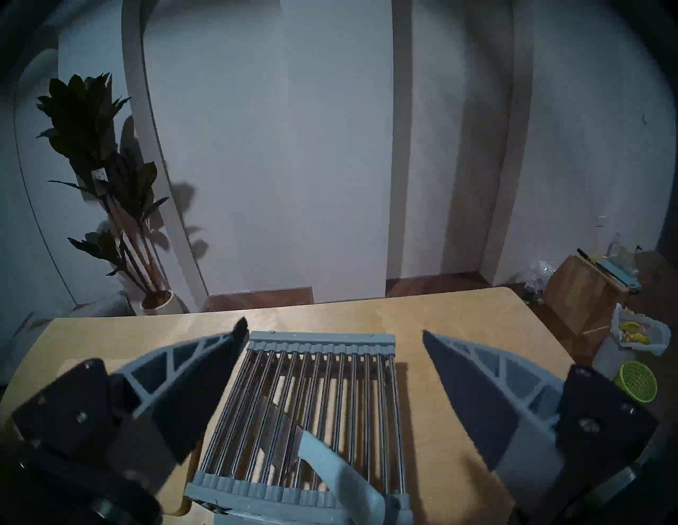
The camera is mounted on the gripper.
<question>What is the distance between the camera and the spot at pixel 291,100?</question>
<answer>1143 millimeters</answer>
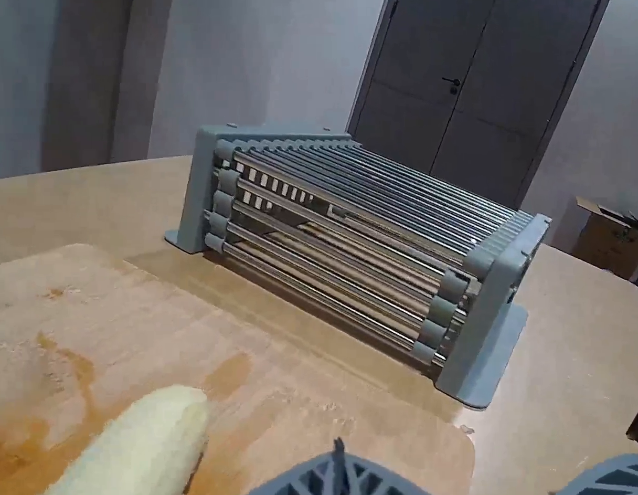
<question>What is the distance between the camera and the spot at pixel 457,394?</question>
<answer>299 millimeters</answer>
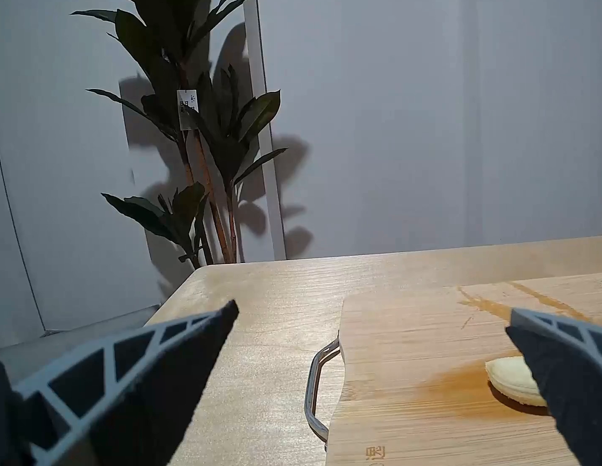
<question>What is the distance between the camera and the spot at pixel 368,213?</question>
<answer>1713 millimeters</answer>
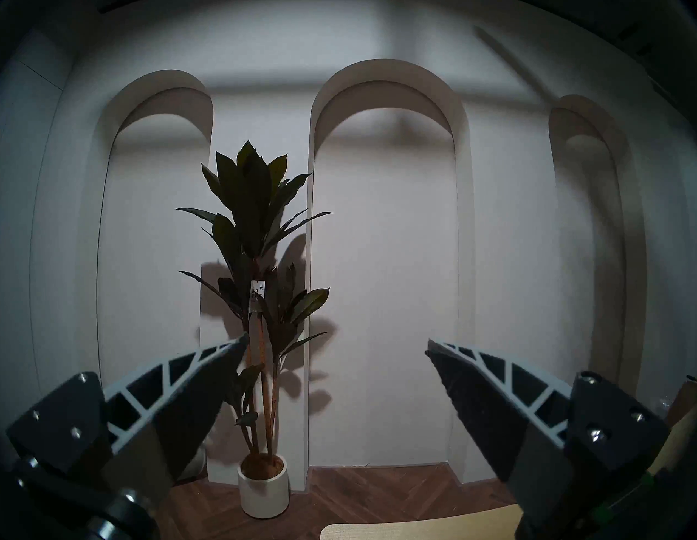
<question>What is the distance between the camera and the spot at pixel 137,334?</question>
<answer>1353 millimeters</answer>
